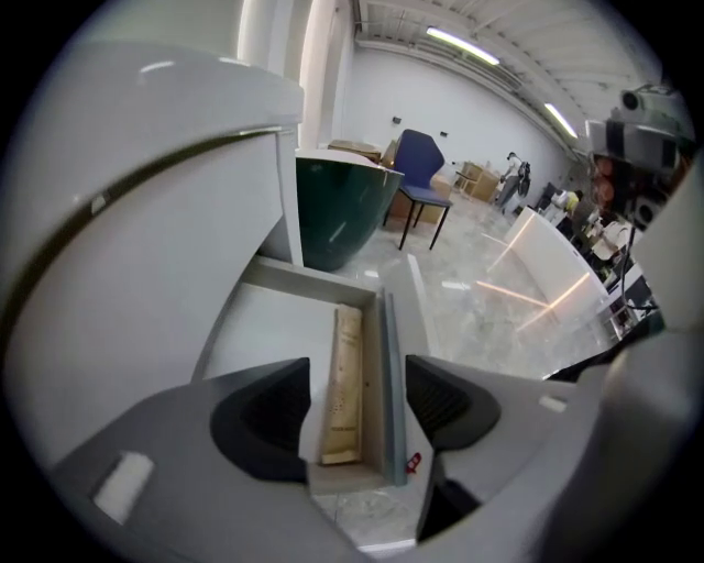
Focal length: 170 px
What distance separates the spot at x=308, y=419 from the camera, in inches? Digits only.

6.4

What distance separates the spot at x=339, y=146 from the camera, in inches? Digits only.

49.6

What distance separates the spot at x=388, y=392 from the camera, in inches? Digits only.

6.3

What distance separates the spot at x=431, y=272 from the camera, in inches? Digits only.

44.9

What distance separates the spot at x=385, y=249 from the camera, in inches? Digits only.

47.8

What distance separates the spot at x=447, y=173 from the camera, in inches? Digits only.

115.3

